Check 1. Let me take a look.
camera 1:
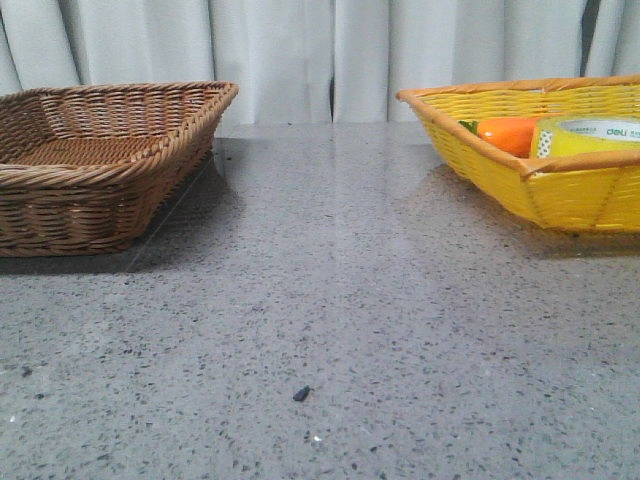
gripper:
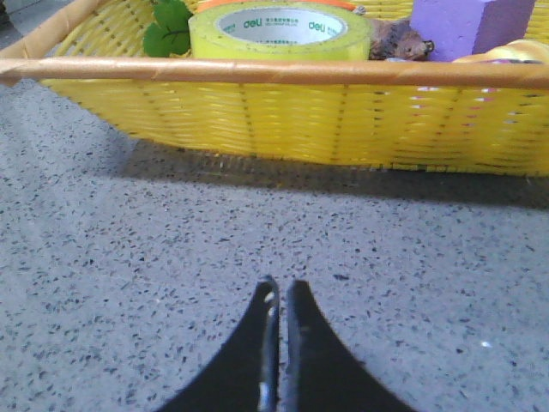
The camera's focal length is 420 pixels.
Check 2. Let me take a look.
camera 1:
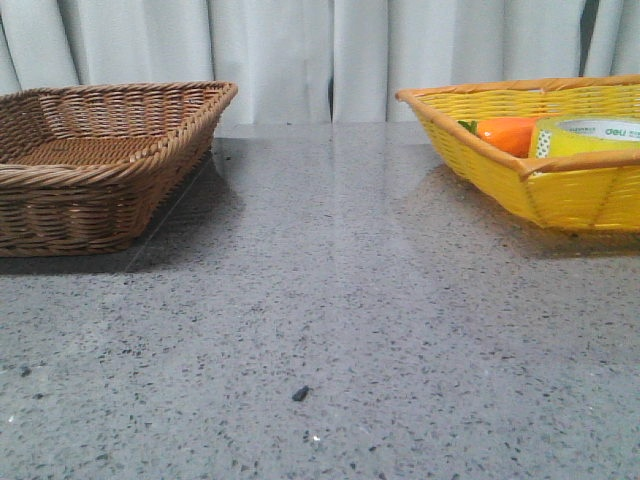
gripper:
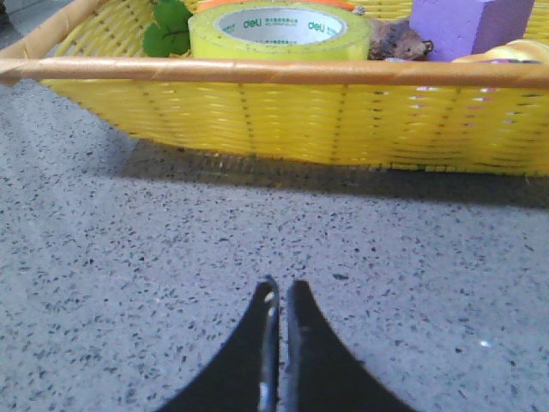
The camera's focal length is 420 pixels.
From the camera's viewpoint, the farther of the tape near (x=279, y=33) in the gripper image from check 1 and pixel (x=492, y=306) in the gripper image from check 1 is the tape near (x=279, y=33) in the gripper image from check 1.
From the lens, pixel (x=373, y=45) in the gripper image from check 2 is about 32.8 centimetres away.
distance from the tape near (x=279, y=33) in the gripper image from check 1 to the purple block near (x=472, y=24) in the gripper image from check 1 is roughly 13.3 centimetres
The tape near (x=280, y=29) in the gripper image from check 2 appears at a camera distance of 30.3 centimetres.
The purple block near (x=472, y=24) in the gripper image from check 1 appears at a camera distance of 29.2 centimetres.
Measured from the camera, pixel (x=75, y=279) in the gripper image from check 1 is 17.5 centimetres away.
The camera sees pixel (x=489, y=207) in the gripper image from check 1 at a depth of 21.3 centimetres.
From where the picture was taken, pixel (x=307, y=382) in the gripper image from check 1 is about 6.9 centimetres away.
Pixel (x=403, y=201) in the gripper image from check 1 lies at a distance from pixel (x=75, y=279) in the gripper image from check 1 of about 15.7 centimetres.
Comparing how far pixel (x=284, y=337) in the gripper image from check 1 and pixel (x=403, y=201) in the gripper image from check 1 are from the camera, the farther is pixel (x=403, y=201) in the gripper image from check 1.
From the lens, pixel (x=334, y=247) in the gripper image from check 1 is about 19.0 centimetres away.
